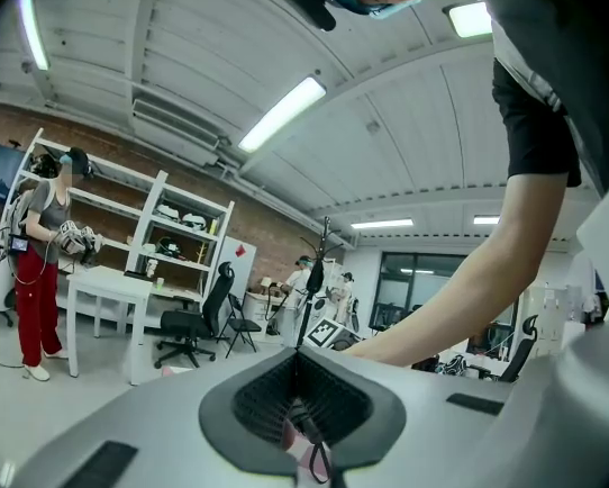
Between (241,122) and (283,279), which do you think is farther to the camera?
(283,279)

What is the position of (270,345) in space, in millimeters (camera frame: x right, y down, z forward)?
(-581, 1738, 2566)

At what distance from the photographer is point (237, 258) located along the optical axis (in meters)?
2.425

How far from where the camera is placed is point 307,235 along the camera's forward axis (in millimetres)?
4315

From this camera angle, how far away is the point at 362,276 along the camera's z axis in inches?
192.19

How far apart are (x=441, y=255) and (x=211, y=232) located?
5099 mm

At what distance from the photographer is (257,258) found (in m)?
3.370

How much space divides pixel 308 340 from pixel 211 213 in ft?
9.164

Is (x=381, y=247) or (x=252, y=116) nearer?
(x=252, y=116)

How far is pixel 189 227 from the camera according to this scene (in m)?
1.944

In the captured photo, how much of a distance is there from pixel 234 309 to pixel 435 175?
3609 mm

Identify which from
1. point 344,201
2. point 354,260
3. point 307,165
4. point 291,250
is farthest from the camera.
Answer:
point 354,260

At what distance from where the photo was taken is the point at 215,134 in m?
2.005

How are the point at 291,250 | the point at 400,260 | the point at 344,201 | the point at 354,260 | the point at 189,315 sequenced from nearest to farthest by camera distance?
the point at 189,315 → the point at 344,201 → the point at 291,250 → the point at 400,260 → the point at 354,260

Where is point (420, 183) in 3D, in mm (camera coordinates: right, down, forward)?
(1791, -960, 2325)

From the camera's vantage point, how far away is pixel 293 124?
1703 millimetres

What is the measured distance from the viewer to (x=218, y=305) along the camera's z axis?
156.1cm

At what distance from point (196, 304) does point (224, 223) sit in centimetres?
139.9

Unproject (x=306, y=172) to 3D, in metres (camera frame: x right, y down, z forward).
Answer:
(0.034, -1.225, 2.834)

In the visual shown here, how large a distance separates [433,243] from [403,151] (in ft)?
10.039

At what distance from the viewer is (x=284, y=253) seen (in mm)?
3828

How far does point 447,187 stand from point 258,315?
370.0 cm

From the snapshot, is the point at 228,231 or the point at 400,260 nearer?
the point at 228,231
